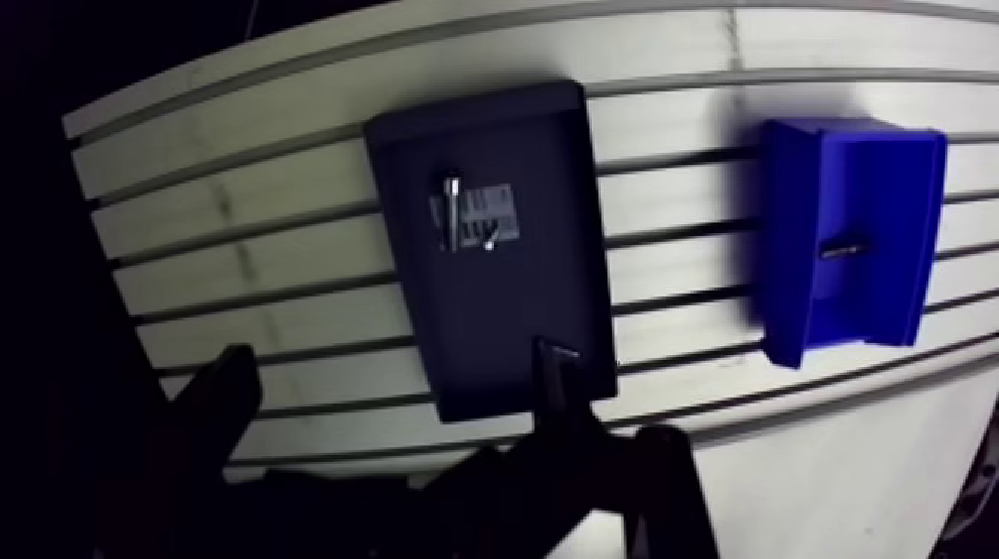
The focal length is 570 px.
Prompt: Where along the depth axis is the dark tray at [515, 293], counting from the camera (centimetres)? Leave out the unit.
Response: 37.6

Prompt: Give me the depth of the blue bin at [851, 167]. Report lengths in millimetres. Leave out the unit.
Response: 337

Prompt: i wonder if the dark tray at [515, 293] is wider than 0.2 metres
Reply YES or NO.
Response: NO

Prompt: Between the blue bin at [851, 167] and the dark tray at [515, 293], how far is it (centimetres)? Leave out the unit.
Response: 25.7

